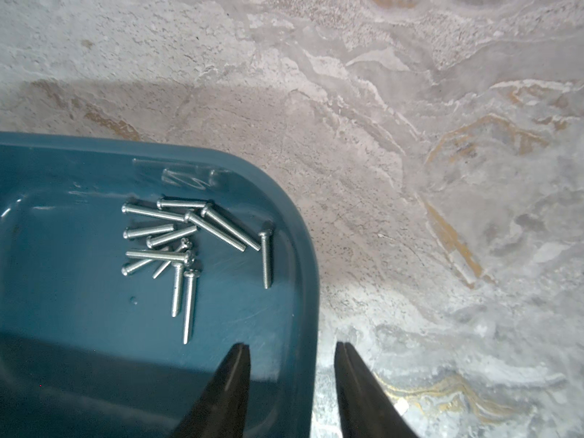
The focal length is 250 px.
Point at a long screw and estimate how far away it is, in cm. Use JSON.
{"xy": [207, 212], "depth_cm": 15.2}
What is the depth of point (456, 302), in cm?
14.3
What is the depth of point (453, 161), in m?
0.15
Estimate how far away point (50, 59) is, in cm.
18.5
